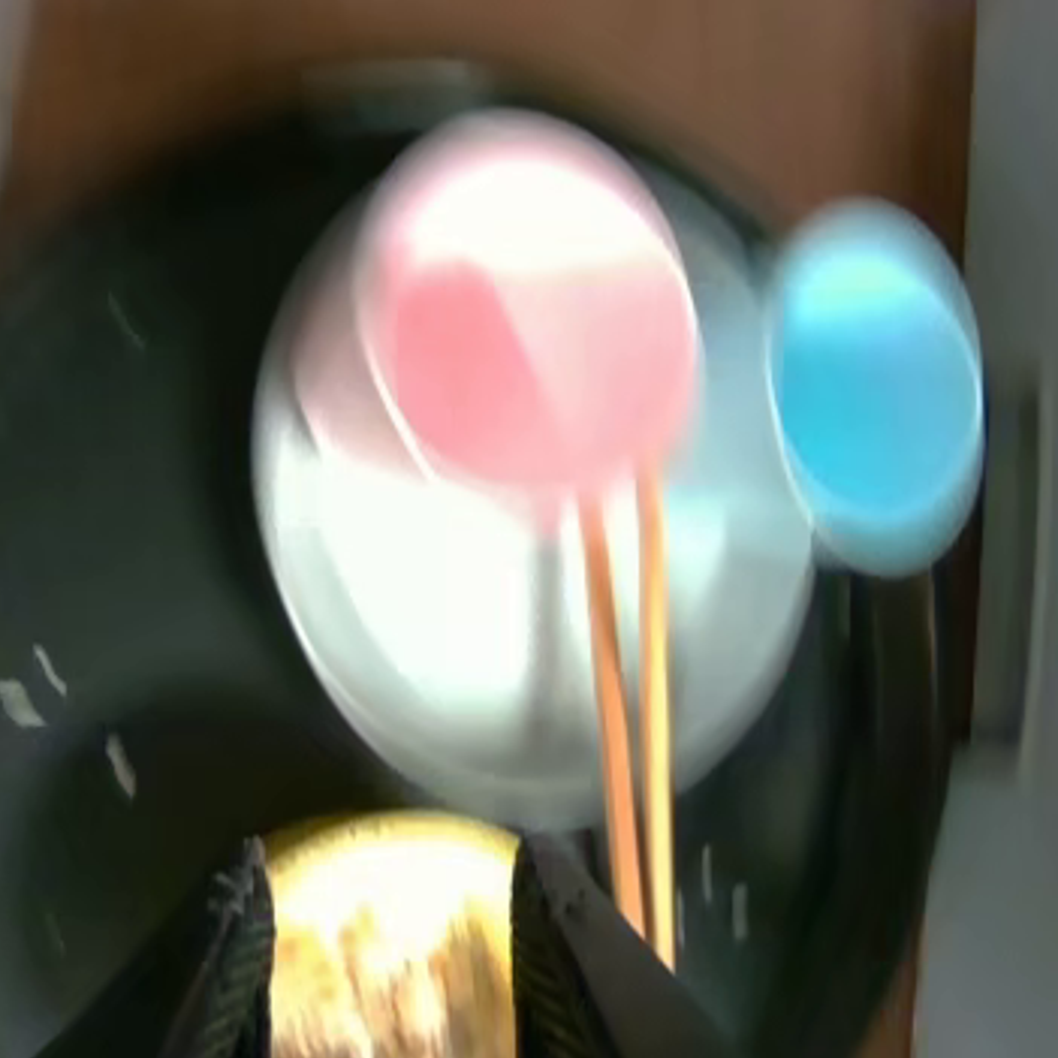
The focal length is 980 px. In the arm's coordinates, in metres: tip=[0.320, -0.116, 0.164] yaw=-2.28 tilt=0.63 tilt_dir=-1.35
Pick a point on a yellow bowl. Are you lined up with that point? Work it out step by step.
Yellow bowl: pixel (384, 920)
Going straight down, the gripper lands at: (125, 693)
Error right in the picture ≈ 0.064 m
Error up in the picture ≈ -0.060 m
Picture right, in the arm's axes = (cos(yaw), sin(yaw)) = (cos(-2.28), sin(-2.28)) = (-0.651, -0.759)
Picture up, in the arm's axes = (-sin(yaw), cos(yaw)) = (0.759, -0.651)
Move = error right * picture right + error up * picture up = 0.064 * (-0.651, -0.759) + (-0.060) * (0.759, -0.651) = (-0.087, -0.010) m
New position = tip + move = (0.320, -0.116) + (-0.087, -0.010) = (0.233, -0.126) m
Length of the move = sqrt((-0.087)^2 + (-0.010)^2) = 0.088 m
Lined up (within 0.02 m)? 0.088 >= 0.02, so no
